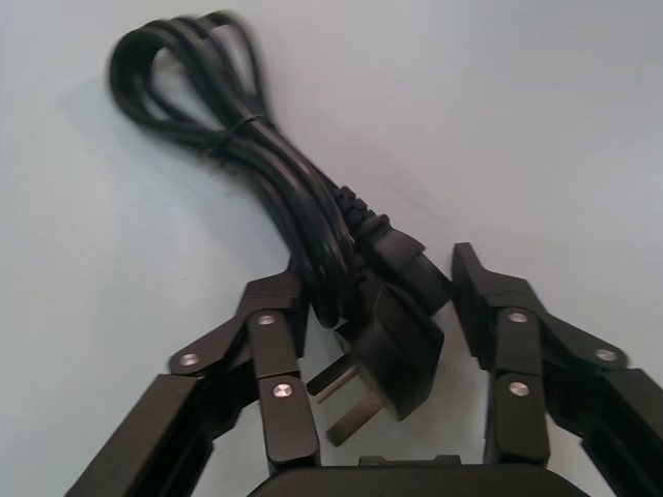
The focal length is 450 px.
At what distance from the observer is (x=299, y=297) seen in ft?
0.443

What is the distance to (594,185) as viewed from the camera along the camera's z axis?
0.539 feet

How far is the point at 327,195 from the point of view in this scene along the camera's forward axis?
0.488ft

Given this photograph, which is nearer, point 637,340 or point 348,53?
point 637,340

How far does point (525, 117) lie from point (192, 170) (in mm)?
136

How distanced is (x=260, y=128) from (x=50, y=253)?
0.099 meters

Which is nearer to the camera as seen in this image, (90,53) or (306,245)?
(306,245)

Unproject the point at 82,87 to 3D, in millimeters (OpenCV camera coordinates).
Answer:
(-111, -72, 207)

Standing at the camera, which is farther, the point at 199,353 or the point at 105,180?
the point at 105,180

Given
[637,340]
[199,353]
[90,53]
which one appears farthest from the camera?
[90,53]

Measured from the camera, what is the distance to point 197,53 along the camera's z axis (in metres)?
0.166

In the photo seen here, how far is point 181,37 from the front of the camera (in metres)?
0.169

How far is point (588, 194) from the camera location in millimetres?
164

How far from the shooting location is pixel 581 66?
0.183 metres

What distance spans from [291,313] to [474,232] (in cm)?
7.8

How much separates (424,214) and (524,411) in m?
0.095

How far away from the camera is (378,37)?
0.200 m

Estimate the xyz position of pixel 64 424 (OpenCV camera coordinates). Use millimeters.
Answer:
(-93, 62, 160)

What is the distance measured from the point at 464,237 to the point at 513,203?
0.91 inches

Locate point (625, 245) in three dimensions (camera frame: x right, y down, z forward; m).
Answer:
(0.105, -0.001, 0.155)

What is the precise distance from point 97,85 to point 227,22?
66 millimetres

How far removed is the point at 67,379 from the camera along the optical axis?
0.540ft

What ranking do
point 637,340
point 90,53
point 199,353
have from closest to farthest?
point 199,353 < point 637,340 < point 90,53
